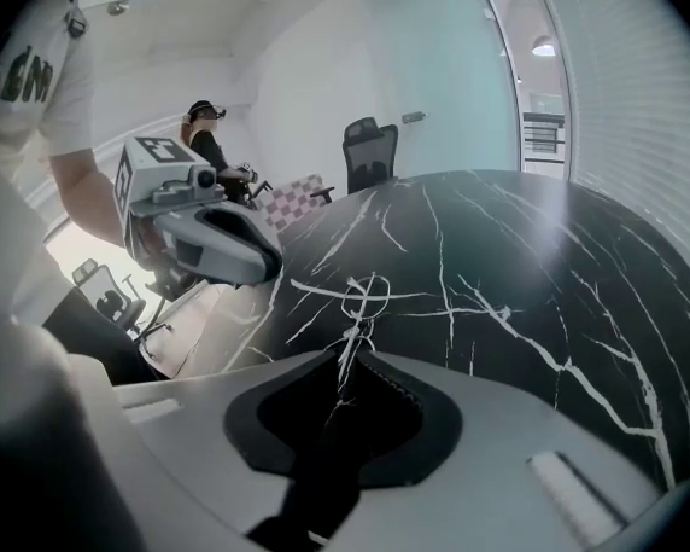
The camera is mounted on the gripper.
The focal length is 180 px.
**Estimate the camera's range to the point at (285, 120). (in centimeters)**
About 174.1 cm.

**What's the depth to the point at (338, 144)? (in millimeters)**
About 1654 mm.

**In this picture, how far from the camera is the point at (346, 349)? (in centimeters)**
About 14.3 cm.

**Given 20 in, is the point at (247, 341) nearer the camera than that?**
Yes.

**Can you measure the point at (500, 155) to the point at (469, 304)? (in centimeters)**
About 173.0 cm.

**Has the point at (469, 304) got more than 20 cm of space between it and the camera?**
No.

